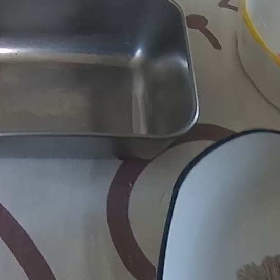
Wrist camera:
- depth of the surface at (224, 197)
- Roughly 17.7 centimeters from the viewpoint.
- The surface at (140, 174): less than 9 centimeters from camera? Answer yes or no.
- no
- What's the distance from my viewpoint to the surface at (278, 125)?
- Looks like 24.7 centimeters.
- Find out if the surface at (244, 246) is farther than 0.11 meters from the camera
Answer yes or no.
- yes
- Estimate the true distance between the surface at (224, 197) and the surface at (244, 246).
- The distance is about 3.5 centimeters.
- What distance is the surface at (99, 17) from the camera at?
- Maybe 22.5 centimeters.
